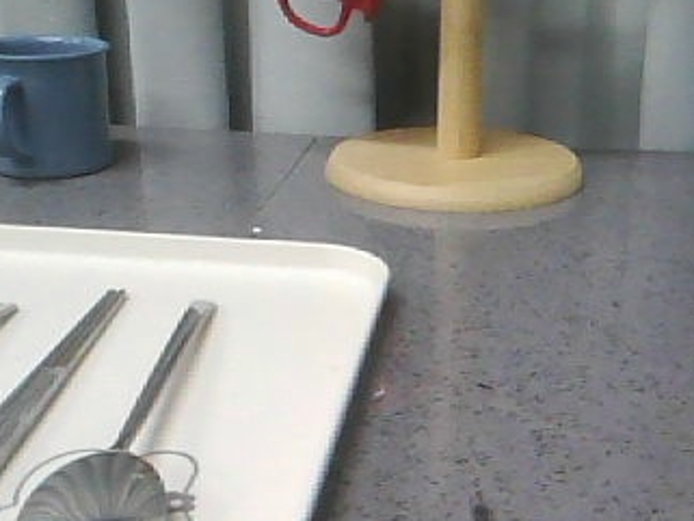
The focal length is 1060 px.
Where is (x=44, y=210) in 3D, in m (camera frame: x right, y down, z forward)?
(-0.150, -0.024, 0.558)

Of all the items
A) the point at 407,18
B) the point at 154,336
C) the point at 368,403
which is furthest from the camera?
the point at 407,18

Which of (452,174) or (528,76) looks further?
(528,76)

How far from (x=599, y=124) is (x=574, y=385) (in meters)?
0.367

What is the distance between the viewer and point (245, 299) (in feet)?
1.435

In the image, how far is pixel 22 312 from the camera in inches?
16.74

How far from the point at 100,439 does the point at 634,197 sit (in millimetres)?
356

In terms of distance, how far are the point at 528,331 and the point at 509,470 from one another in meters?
0.107

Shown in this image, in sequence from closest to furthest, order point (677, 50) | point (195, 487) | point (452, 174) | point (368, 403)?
point (195, 487) → point (368, 403) → point (452, 174) → point (677, 50)

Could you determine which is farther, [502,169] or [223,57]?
[223,57]

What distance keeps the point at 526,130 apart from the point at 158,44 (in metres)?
0.246

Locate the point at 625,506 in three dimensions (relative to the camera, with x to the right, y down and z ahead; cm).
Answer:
(7.9, 7.0, 29.1)

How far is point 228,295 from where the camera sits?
44.0 cm

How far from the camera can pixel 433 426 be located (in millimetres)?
338

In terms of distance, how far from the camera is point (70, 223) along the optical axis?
54.0cm

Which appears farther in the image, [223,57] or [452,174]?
[223,57]

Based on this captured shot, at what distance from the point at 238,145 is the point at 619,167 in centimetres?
23.9

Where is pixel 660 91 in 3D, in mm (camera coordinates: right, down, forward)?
(200, -108, 672)

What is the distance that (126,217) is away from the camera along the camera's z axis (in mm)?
551

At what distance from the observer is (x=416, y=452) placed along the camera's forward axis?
32.2cm

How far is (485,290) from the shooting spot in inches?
17.73

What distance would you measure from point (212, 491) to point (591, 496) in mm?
108

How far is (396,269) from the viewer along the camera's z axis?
47.7 centimetres
